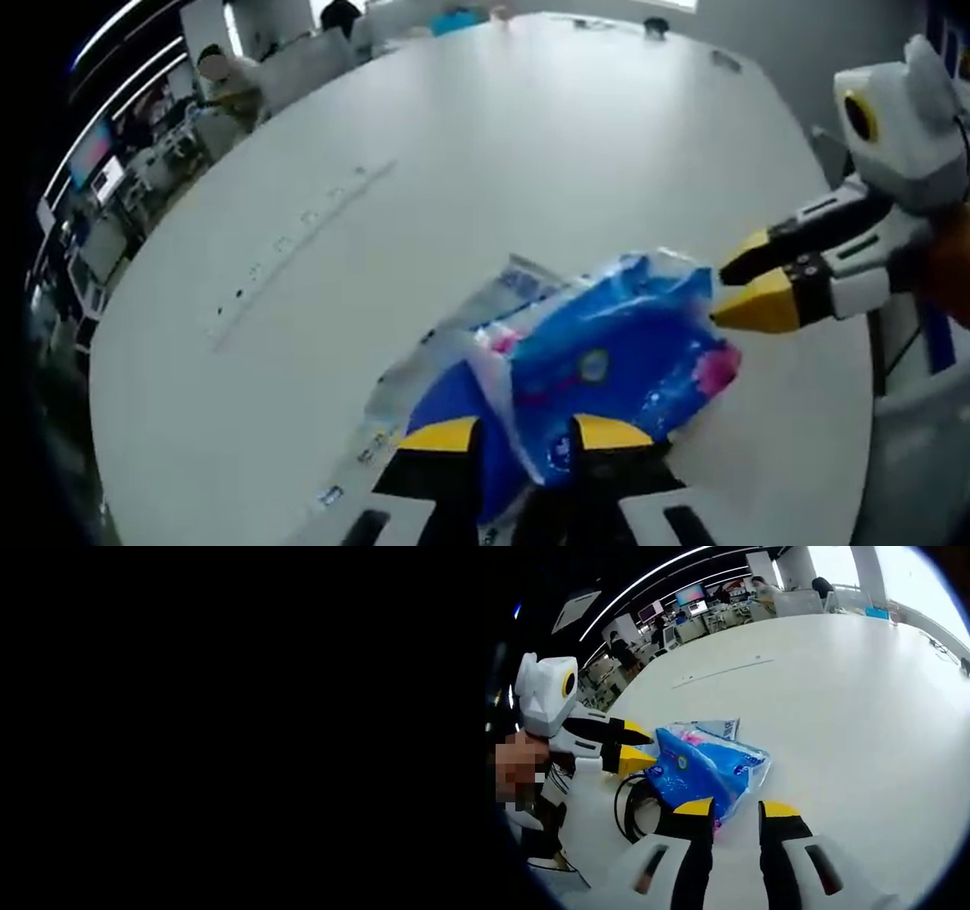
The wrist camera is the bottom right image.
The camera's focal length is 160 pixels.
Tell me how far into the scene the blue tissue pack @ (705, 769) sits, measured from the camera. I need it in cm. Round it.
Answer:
15 centimetres.
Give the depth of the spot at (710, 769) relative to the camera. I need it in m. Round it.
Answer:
I'd say 0.15 metres.
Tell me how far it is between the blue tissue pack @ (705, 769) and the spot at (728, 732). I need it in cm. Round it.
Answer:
About 8 centimetres, straight-line.
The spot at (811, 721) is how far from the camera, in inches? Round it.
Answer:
8 inches.
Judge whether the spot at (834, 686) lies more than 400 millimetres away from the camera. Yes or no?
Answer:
No
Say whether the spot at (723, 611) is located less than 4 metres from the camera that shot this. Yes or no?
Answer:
Yes
